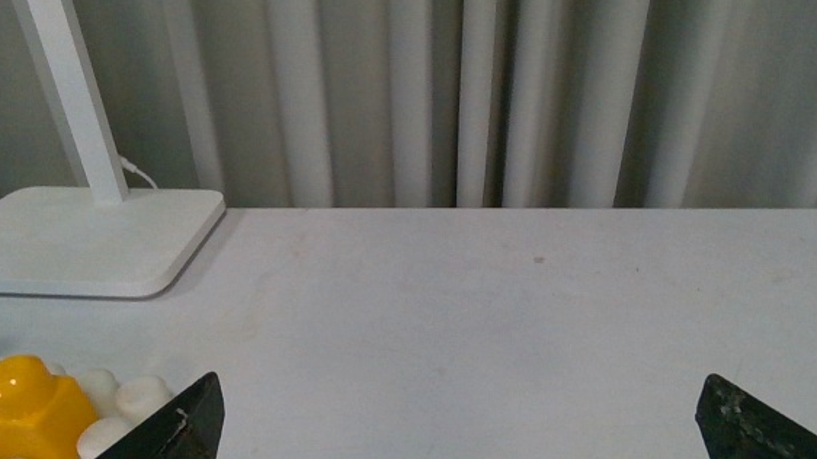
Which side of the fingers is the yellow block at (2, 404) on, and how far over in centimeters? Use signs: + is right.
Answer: -18.7
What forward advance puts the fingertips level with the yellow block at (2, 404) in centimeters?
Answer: 11.3
